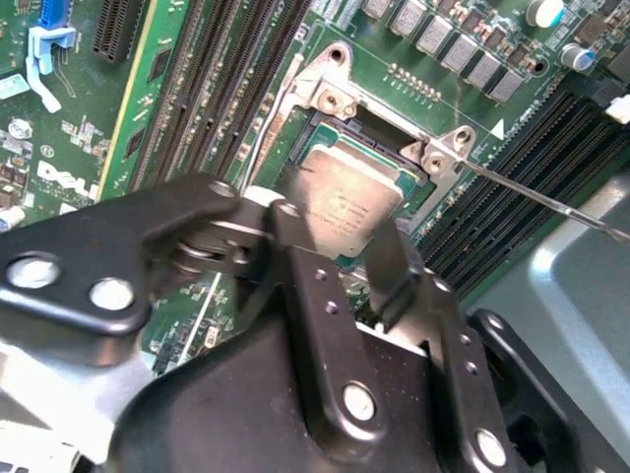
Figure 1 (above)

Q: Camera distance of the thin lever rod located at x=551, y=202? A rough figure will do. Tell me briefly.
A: Maybe 4 inches.
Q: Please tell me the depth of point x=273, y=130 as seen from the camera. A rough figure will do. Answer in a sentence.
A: That's 6 inches.
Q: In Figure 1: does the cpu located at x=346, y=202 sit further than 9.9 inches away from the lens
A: No.
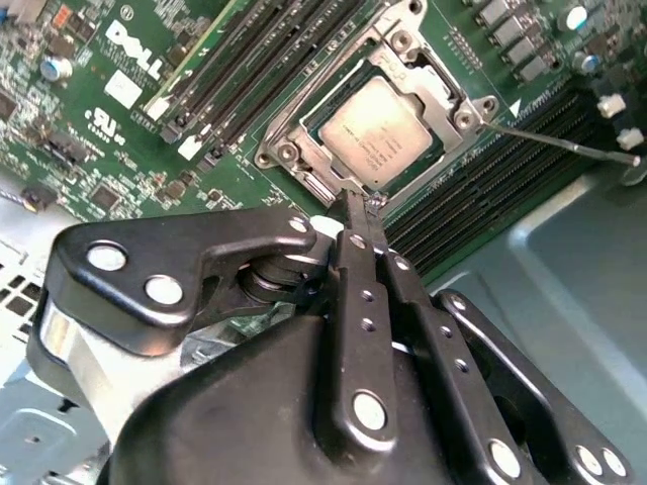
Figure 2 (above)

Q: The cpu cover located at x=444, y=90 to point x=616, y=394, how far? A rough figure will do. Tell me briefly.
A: Roughly 5 inches in a straight line.
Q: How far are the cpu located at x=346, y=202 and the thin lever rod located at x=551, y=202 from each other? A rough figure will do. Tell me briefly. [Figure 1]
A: 3 inches
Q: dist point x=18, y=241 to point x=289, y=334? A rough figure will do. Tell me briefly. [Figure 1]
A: Around 2 inches.
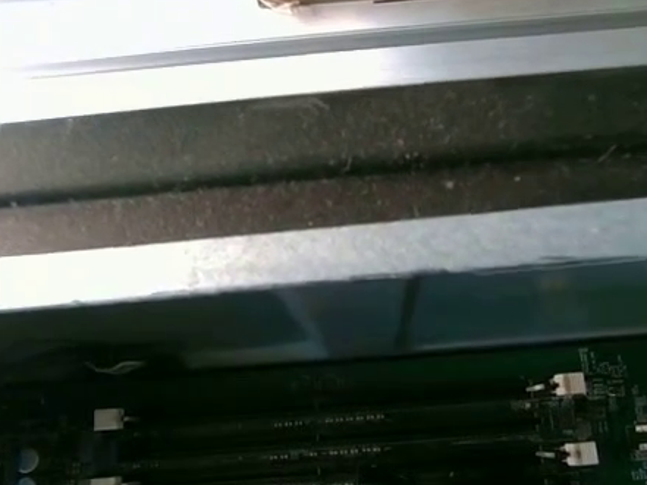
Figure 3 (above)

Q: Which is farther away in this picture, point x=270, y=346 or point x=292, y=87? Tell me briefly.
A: Looks like point x=292, y=87.
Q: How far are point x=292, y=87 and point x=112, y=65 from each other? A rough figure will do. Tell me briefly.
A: Around 3 inches.
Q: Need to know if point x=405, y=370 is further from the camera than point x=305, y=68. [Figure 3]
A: No.
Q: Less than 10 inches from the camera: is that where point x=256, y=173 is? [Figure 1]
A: Yes.
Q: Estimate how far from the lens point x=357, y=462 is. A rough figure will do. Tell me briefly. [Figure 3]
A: About 7 inches.
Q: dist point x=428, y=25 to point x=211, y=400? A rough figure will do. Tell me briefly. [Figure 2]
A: Straight line: 7 inches.
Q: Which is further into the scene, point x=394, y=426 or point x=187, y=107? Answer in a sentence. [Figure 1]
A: It would be point x=187, y=107.
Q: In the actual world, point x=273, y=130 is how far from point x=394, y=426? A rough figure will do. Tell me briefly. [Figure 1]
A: Looks like 4 inches.
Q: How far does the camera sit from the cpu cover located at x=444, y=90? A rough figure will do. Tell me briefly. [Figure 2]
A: Roughly 7 inches.
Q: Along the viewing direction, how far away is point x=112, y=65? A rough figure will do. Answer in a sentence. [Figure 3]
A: The camera is 10 inches from point x=112, y=65.
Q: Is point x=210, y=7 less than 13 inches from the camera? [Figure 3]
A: Yes.
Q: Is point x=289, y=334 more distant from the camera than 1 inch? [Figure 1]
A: Yes.
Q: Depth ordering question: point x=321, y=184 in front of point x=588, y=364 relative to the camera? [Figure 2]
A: No.
